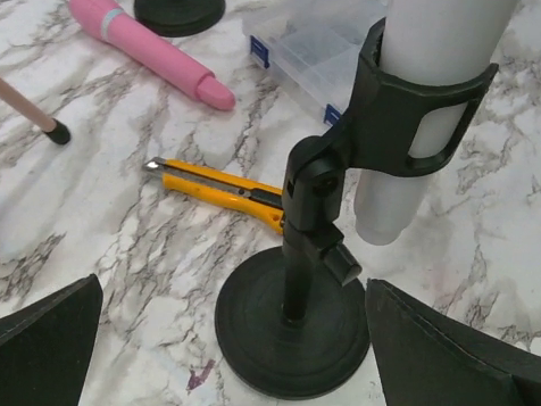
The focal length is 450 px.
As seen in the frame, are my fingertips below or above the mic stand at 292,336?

above

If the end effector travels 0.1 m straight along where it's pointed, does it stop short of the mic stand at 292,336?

no

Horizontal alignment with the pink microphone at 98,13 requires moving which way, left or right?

left

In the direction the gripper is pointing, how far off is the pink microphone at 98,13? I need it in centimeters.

approx. 40.2 cm

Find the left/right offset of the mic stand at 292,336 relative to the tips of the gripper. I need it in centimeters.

3.5 cm right

